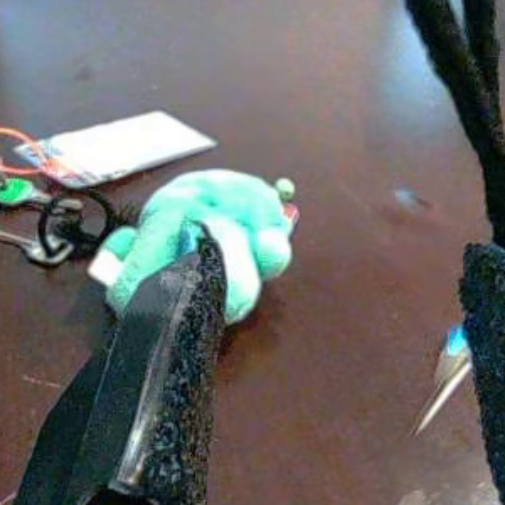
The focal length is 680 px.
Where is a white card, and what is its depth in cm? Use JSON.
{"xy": [106, 152], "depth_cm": 40.7}
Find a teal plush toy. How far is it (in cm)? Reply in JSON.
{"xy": [248, 214], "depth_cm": 30.6}
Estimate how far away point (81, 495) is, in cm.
6.5
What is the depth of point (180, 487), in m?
0.072
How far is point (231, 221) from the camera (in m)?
0.298
